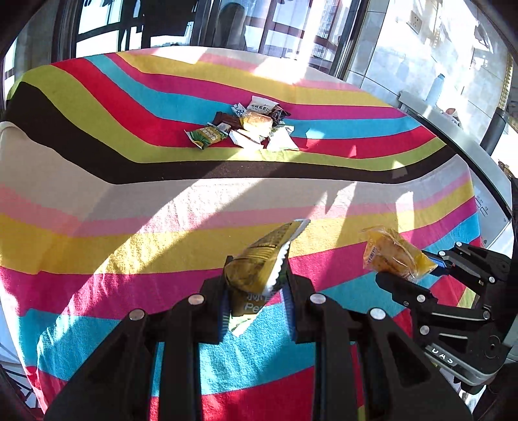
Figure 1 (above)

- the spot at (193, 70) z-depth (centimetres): 31.1
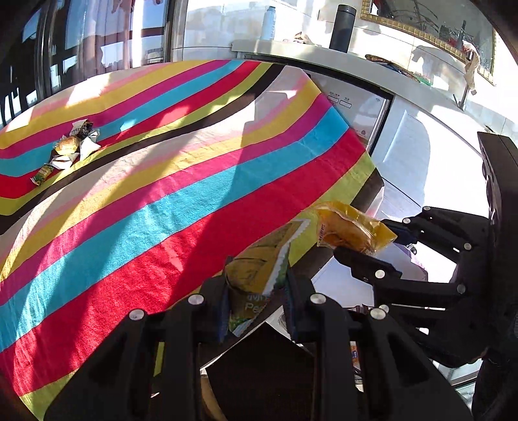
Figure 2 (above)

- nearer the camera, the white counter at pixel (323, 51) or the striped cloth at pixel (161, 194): striped cloth
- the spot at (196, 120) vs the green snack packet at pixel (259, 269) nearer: green snack packet at pixel (259, 269)
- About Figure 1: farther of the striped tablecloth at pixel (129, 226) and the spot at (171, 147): spot at (171, 147)
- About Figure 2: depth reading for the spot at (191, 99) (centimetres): 46.3
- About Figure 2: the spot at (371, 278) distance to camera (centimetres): 11.2
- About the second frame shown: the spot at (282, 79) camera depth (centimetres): 43.2
